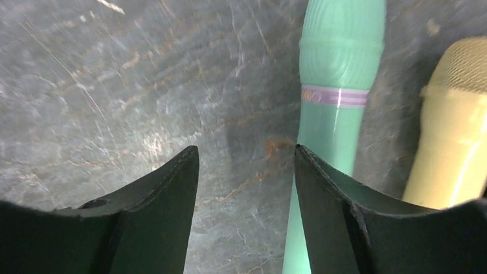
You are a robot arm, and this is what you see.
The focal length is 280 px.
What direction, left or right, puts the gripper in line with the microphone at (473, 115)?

right

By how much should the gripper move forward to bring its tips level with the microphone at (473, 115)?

0.3in

